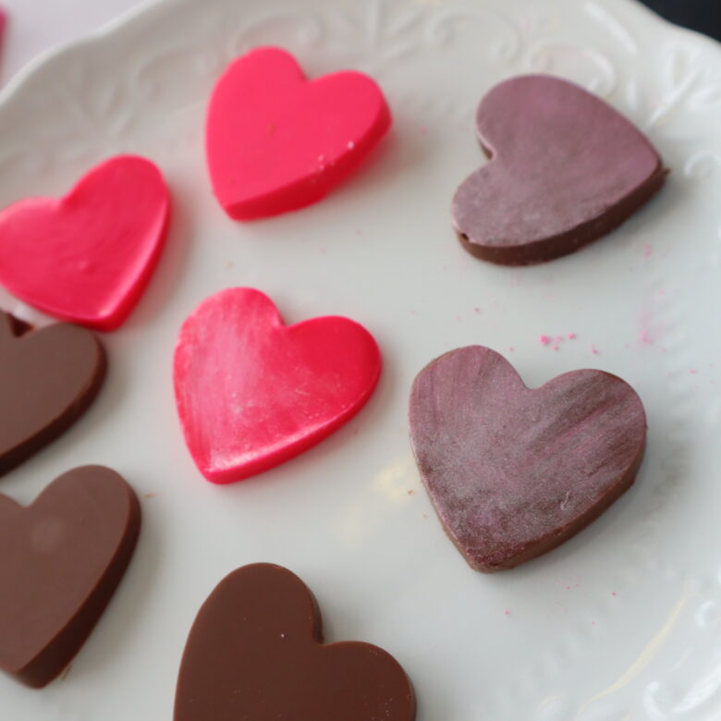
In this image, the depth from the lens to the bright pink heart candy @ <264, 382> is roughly 22 cm.
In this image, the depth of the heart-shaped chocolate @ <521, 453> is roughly 20 cm.
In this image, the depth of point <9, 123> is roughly 25 cm.
